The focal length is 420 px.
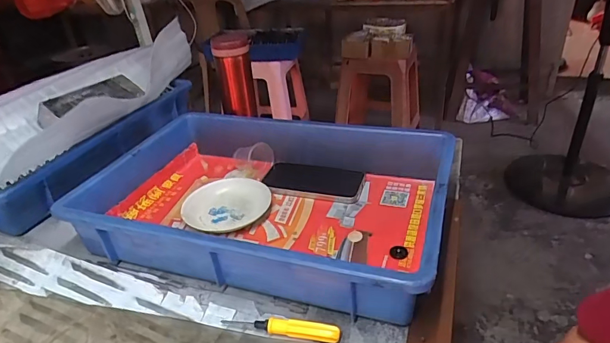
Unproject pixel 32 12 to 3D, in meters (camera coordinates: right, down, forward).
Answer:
(-1.287, -0.753, 2.005)

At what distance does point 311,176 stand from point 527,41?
146.7cm

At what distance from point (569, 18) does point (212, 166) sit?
1.740 m

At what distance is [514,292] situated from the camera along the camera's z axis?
117.1 centimetres

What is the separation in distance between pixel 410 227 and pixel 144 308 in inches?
12.38

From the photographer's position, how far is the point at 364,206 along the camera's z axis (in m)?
0.563

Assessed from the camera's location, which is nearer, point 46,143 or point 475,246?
point 46,143

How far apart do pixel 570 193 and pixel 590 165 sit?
120 millimetres

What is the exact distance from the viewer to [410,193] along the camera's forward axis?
1.886ft

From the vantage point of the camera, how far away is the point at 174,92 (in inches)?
31.12

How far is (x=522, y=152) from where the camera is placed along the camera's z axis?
1.597m

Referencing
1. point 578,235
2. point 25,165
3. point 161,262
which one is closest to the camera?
point 161,262

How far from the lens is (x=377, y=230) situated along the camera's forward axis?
519 mm

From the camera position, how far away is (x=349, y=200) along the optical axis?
0.569m

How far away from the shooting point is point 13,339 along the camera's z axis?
1.393 feet

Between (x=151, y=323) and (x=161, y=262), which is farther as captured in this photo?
(x=161, y=262)

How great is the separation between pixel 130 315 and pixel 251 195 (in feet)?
0.703

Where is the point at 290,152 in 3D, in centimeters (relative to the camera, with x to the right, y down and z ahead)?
(-2.3, -2.9, 65.9)

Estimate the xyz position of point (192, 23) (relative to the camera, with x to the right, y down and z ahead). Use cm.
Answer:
(-50.7, -66.5, 190.7)

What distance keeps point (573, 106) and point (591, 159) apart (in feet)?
0.735

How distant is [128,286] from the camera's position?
1.556 feet

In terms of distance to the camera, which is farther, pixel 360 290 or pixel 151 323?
pixel 151 323

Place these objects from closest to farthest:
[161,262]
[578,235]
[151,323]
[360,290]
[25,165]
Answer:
[360,290], [151,323], [161,262], [25,165], [578,235]
